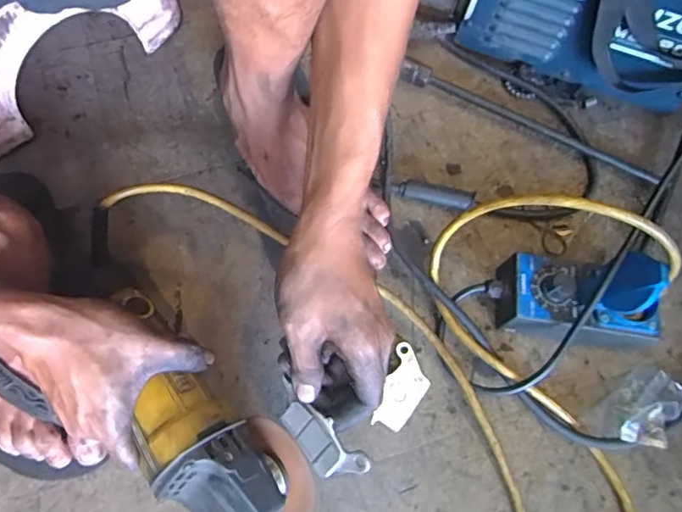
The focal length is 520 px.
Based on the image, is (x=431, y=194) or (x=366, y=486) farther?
(x=431, y=194)

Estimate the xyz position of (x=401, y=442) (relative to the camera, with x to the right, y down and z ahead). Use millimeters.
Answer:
(48, 152, 428)

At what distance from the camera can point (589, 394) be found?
461 mm

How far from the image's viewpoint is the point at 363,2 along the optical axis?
0.980 ft

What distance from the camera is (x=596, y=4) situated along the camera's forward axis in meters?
0.497

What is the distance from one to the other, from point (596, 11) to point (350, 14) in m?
0.318

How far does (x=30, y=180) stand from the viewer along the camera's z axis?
18.53 inches

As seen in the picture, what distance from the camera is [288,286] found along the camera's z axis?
12.28 inches

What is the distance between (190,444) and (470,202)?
12.84 inches

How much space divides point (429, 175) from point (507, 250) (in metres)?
0.105

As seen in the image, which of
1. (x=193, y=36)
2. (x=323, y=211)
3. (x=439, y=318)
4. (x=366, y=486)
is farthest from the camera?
(x=193, y=36)

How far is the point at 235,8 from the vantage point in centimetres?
27.2

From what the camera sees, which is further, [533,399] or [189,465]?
[533,399]

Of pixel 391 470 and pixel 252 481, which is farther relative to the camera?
pixel 391 470

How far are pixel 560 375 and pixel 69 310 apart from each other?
39.9 cm

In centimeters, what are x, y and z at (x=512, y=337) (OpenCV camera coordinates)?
(15.1, 7.2, 47.3)

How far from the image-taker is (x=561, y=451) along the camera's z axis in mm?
442

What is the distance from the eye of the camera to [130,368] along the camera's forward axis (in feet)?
1.070

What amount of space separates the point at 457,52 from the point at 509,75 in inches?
2.46

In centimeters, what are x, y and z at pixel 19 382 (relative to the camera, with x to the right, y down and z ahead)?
(-23.3, 9.2, 35.8)

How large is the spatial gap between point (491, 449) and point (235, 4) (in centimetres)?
37.1

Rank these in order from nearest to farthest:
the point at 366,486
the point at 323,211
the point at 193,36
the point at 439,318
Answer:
the point at 323,211 → the point at 366,486 → the point at 439,318 → the point at 193,36

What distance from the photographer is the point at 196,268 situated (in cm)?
46.9
